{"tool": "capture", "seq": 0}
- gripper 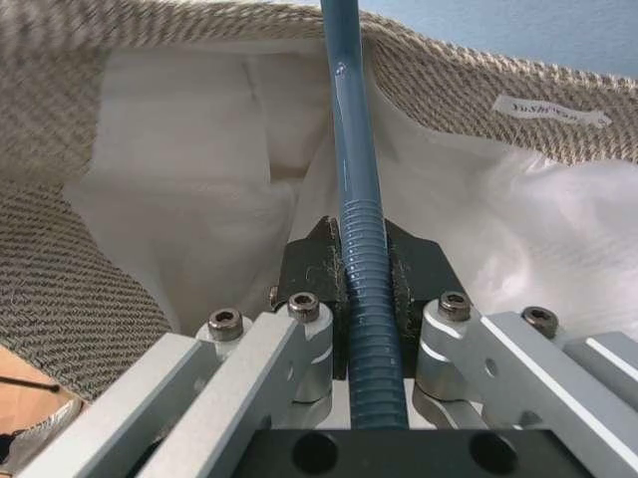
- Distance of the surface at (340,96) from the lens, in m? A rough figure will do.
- 0.19 m.
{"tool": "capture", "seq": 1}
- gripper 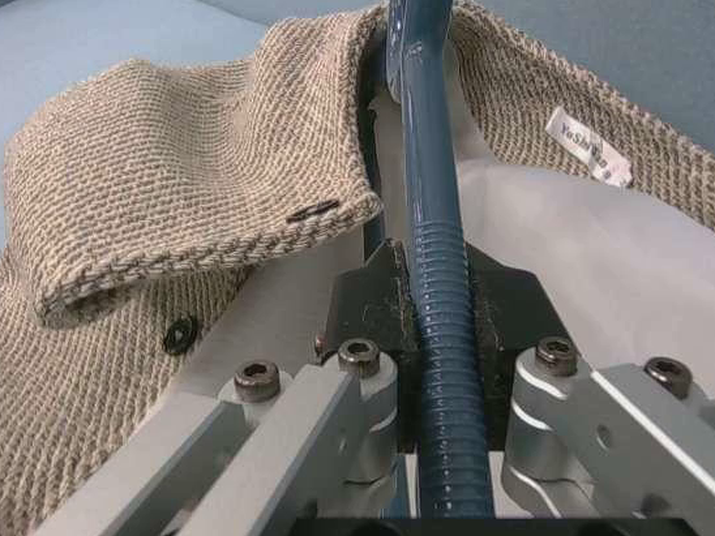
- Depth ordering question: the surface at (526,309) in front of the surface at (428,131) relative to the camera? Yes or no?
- Yes.
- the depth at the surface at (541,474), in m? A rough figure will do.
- 0.12 m.
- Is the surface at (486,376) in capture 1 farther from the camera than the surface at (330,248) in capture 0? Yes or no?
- No.
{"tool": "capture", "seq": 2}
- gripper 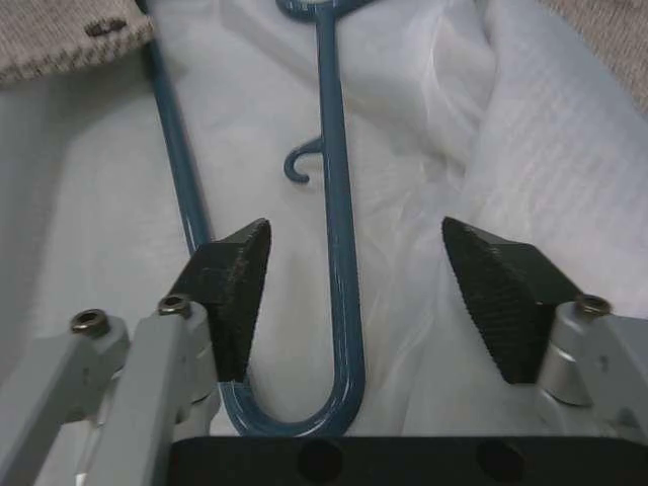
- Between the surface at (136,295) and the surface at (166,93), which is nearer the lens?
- The surface at (136,295).
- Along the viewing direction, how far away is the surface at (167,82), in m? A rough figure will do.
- 0.23 m.
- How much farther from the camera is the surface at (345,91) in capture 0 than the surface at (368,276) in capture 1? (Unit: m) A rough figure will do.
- 0.04 m.
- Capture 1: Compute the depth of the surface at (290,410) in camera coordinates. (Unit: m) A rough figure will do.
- 0.10 m.
